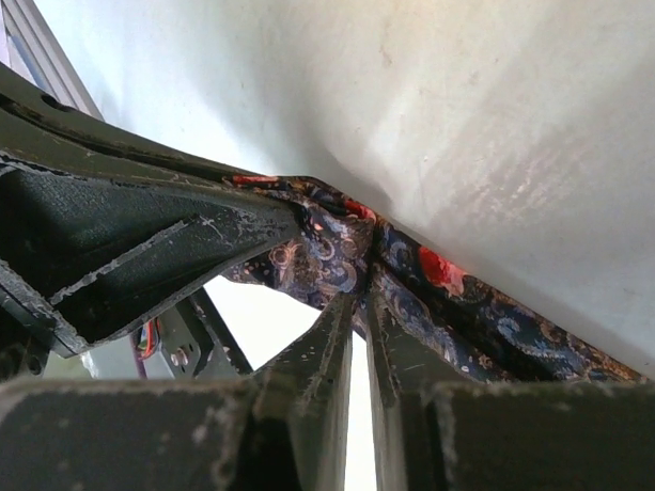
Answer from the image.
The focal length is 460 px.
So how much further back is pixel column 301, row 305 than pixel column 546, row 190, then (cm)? 10.4 cm
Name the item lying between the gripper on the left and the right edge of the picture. A patterned cloth
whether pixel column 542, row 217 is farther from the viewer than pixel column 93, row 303 nope
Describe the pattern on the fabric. It has a paisley-like swirling print on a dark background with patches of red.
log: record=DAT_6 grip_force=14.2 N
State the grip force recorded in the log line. 14.2 N
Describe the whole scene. Dark, worn robot grippers are gathered around a piece of patterned fabric on a pale, scuffed surface. One gripper reaches in from the left, while two dark fingertips point up from the bottom edge. Some metal hardware and coloured wires show at the left.
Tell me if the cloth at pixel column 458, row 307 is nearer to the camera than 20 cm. yep
